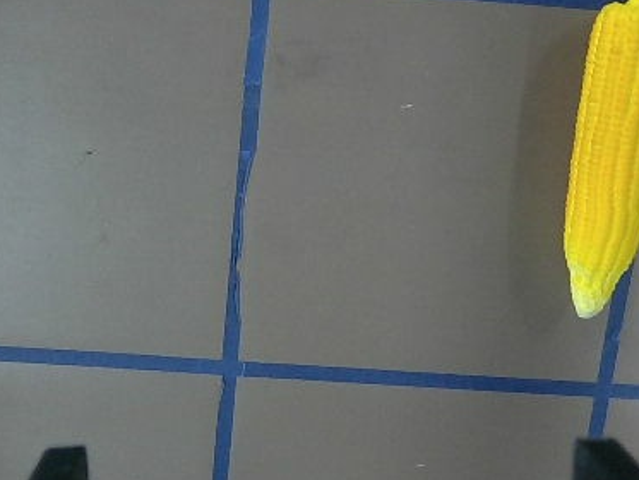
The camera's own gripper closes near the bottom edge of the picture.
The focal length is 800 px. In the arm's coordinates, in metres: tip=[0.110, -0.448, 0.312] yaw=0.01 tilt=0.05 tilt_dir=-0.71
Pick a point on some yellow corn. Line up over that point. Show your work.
Yellow corn: pixel (634, 67)
Where the gripper would land: (273, 199)
Gap right in the picture ~ 0.192 m
Gap up in the picture ~ 0.074 m
Picture right, in the arm's axes = (cos(yaw), sin(yaw)) = (cos(0.01), sin(0.01)) = (1.000, 0.010)
Picture up, in the arm's axes = (-sin(yaw), cos(yaw)) = (-0.010, 1.000)
Move = gap right * picture right + gap up * picture up = 0.192 * (1.000, 0.010) + 0.074 * (-0.010, 1.000) = (0.191, 0.076) m
Target = tip + move = (0.110, -0.448) + (0.191, 0.076) = (0.301, -0.372) m
Length of the move = sqrt(0.191**2 + 0.076**2) = 0.206 m
Lined up to begin with (within 0.02 m)? 0.206 >= 0.02, so no
